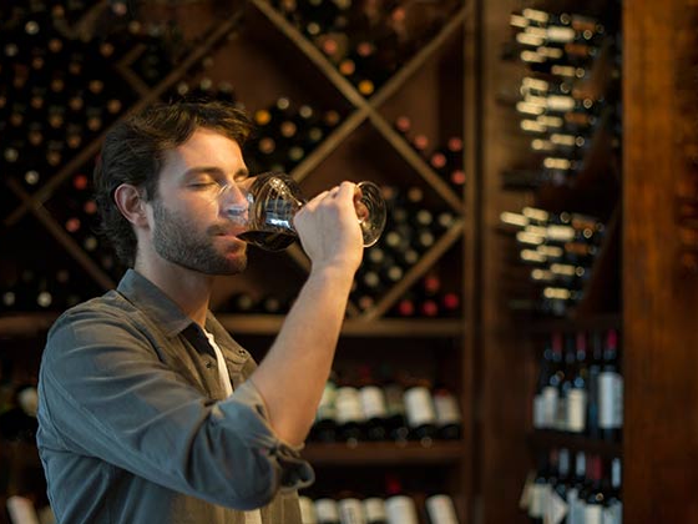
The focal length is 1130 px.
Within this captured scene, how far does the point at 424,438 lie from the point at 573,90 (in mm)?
1138

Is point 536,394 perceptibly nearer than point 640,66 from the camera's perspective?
No

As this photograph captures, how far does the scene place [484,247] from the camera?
3.51 m

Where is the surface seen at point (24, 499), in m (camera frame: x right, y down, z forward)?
(-0.92, 0.67, 3.17)

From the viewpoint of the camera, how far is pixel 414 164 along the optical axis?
11.5 ft

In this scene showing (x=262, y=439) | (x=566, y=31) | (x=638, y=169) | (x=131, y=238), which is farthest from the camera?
(x=566, y=31)

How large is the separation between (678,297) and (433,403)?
0.95 meters

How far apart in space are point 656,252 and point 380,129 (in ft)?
3.37

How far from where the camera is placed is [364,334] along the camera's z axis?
3424 mm

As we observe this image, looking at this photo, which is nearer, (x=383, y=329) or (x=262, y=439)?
(x=262, y=439)

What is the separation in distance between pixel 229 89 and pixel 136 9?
369mm

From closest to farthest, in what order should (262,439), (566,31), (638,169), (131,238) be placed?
(262,439)
(131,238)
(638,169)
(566,31)

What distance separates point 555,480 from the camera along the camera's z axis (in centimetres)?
329

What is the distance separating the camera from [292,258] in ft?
11.2

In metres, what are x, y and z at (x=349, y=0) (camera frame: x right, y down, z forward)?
(0.00, -0.81, 3.49)

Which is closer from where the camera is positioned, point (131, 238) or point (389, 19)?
point (131, 238)

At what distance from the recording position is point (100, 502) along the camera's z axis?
122cm

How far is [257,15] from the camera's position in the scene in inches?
138

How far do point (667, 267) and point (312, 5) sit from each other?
1380mm

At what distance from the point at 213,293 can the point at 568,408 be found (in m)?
1.14

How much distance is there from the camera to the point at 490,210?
350 centimetres

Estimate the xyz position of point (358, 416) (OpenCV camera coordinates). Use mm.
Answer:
(28, 461, 3375)

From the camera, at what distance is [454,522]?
338 centimetres
